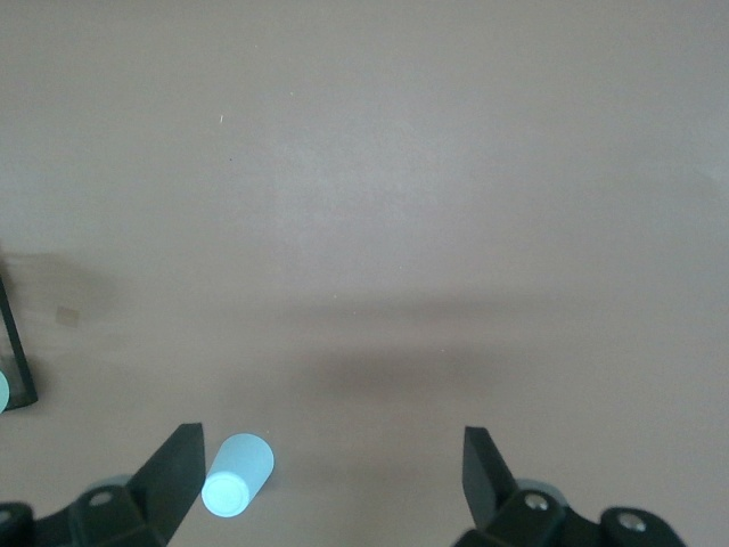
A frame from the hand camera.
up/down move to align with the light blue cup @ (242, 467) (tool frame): down 208 mm
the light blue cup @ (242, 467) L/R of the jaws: left
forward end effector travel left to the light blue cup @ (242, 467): 334 mm
